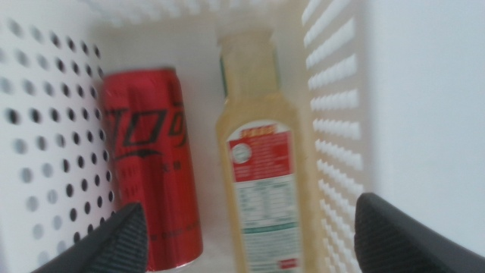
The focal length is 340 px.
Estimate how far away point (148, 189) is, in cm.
22.3
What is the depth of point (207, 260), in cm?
26.9
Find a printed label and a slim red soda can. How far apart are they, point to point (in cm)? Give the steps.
Printed label: pixel (265, 167), depth ~ 20.9 cm
Slim red soda can: pixel (155, 162), depth ~ 22.4 cm
Offset across the image ~ 7.1 cm
Depth offset = 22.4 - 20.9 = 1.5 cm
Total distance = sqrt(offset across the image**2 + depth offset**2) = sqrt(7.1**2 + 1.5**2) = 7.3 cm
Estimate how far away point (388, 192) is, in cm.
28.4
